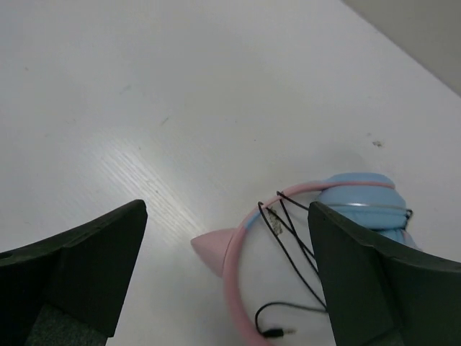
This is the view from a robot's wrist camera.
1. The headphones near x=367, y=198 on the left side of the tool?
no
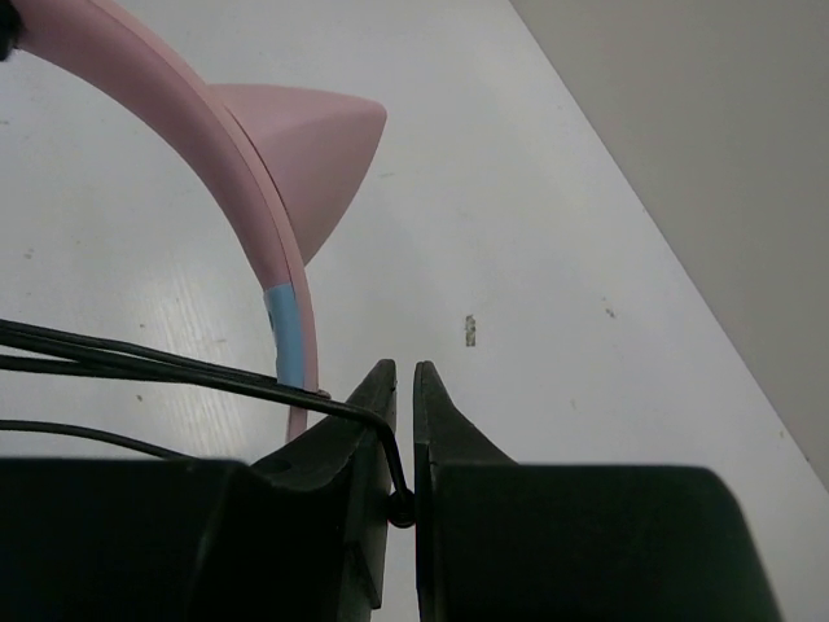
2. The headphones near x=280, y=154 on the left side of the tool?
yes
